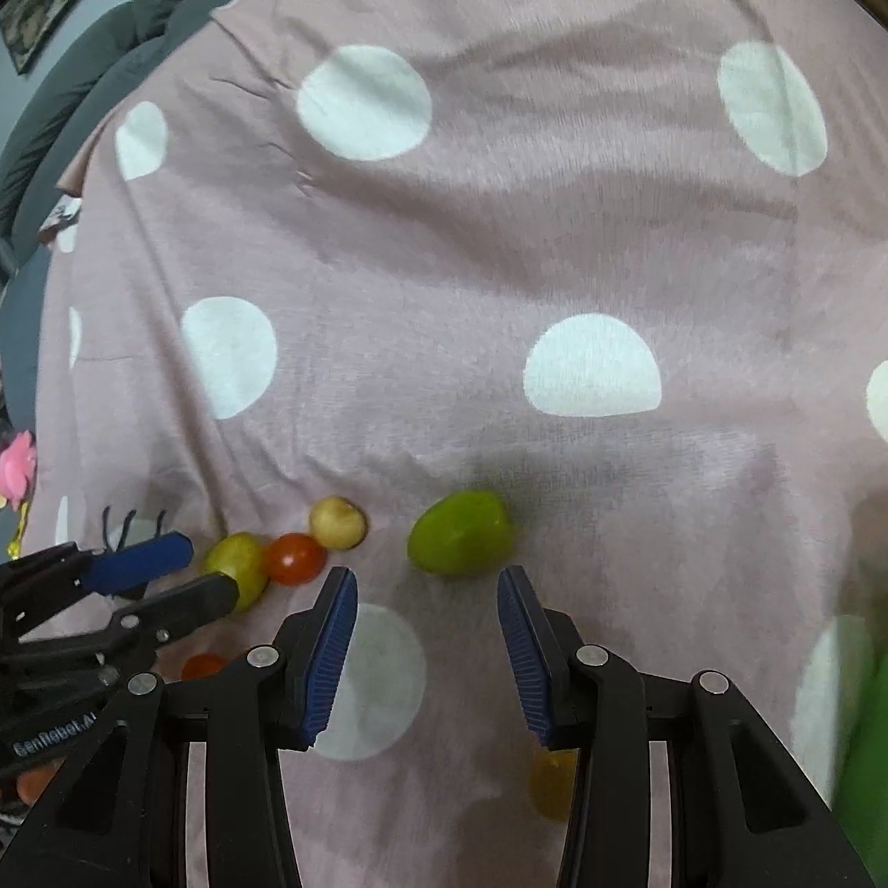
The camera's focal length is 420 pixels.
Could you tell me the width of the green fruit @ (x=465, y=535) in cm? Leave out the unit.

4.1

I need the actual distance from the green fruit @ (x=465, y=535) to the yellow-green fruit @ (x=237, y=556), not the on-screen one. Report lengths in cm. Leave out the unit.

11.7

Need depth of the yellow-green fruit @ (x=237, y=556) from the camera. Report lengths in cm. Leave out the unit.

19.1

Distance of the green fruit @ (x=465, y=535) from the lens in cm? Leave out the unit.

15.6

